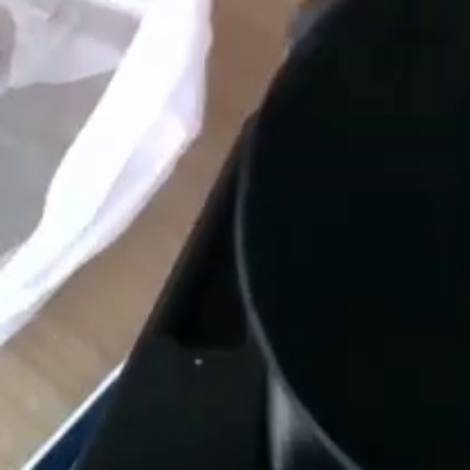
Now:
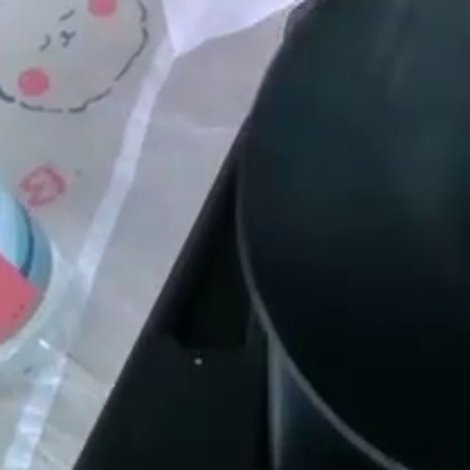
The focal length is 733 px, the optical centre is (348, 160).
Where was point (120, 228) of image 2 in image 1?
out of view
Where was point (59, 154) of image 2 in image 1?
out of view
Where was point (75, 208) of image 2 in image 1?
out of view
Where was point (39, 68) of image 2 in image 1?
out of view
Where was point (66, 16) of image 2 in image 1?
out of view
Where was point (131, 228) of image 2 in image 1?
out of view
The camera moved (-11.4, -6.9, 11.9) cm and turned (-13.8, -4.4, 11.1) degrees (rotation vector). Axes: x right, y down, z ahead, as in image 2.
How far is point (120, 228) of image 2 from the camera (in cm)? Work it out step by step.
Same point in image 1: out of view, so can't triangulate
Depth ≈ 30.3 cm
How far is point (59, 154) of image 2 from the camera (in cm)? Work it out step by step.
Same point in image 1: out of view, so can't triangulate
Depth ≈ 31.2 cm
